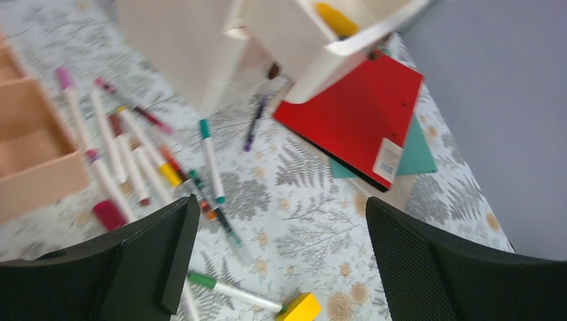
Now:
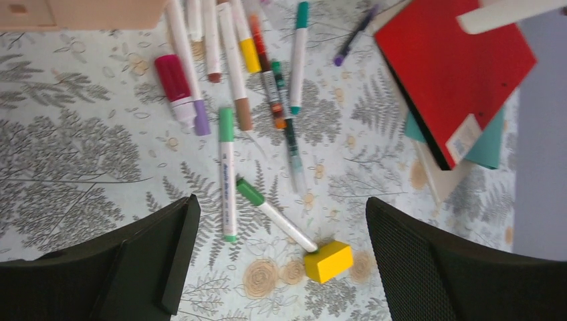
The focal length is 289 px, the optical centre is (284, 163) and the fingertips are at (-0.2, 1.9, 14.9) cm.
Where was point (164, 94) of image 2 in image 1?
[106, 230]
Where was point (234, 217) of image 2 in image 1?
[192, 306]
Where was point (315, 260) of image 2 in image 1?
[283, 317]
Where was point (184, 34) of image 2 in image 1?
[111, 182]
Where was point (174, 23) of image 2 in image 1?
[101, 177]
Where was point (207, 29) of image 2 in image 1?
[130, 170]
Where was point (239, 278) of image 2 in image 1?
out of view
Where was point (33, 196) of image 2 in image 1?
out of view
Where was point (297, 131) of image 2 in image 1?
[230, 214]
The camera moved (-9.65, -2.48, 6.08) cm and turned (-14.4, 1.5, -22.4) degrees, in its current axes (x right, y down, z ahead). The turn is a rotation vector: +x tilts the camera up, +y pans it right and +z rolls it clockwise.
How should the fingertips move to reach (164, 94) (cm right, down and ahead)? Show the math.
Same point in image 1: (106, 230)
Lens distortion: small
Without the rotation = (106, 230) rotated by (14.4, -1.5, 22.4) degrees = (97, 83)
Shift in x = 97 − 164 = -67 px
Pixels from centre = 97 − 284 = -187 px
Depth = (focal length × move right − pixels from centre × move ahead) / shift = (289 × (-9.65) − (-187) × 6.08) / (-67) = (-2788.85 − (-1136.96)) / (-67) = -1651.89 / (-67) = 24.7 cm
Right of the camera ≈ -10.3 cm
Down from the camera ≈ -6.0 cm
Offset = (right, down, depth) − fingertips = (-10.3, -6.0, 24.7) − (-0.2, 1.9, 14.9) = (-10.1, -7.9, 9.8) cm
Is that point where the fingertips would close? no
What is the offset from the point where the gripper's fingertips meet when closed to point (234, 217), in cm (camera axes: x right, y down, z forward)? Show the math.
Same point in image 1: (192, 306)
Lens distortion: small
Without the rotation = (192, 306) rotated by (14.4, -1.5, 22.4) degrees = (159, 184)
Shift in x = 159 − 234 = -75 px
Pixels from centre = 159 − 284 = -125 px
Depth = (focal length × move right − pixels from centre × move ahead) / shift = (289 × (-9.65) − (-125) × 6.08) / (-75) = (-2788.85 − (-760)) / (-75) = -2028.85 / (-75) = 27.1 cm
Right of the camera = (x − centre x) × depth / focal length = (234 − 284) × 27.1 / 289 = -4.7 cm
Down from the camera = (y − centre y) × depth / focal length = (217 − 163) × 27.1 / 289 = 5.1 cm
Offset = (right, down, depth) − fingertips = (-4.7, 5.1, 27.1) − (-0.2, 1.9, 14.9) = (-4.5, 3.2, 12.2) cm
Is that point where the fingertips would close? no
